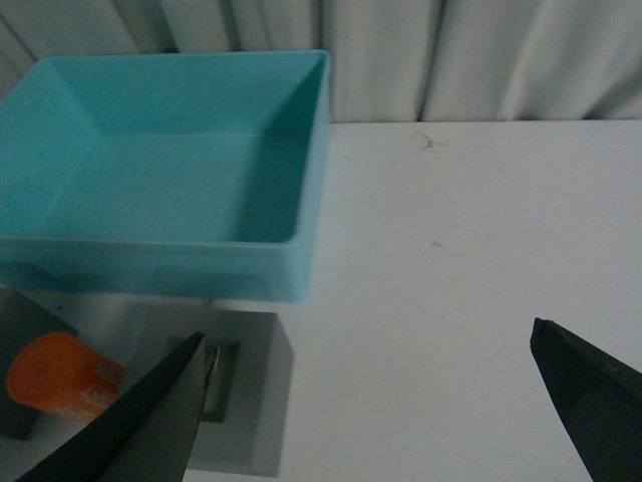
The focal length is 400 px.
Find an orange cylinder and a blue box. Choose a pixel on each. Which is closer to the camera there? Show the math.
Orange cylinder: at (58, 376), depth ≈ 24.8 cm
Blue box: at (162, 175), depth ≈ 46.2 cm
Depths: 24.8 < 46.2
Closer to the camera: orange cylinder
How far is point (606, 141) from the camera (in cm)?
44.2
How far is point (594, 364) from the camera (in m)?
0.080
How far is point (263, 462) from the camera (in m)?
0.241
